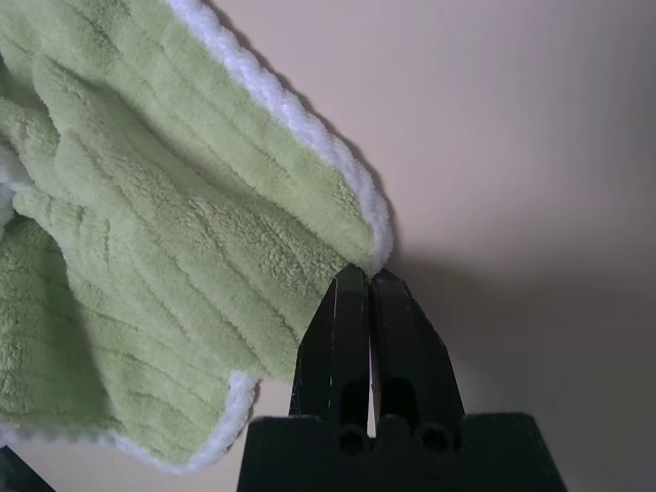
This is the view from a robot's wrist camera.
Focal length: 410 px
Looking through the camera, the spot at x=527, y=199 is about eleven centimetres away.
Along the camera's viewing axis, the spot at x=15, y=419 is fourteen centimetres out.
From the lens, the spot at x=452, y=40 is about eleven centimetres away.
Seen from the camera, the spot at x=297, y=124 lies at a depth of twelve centimetres.
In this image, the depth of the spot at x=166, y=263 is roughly thirteen centimetres.
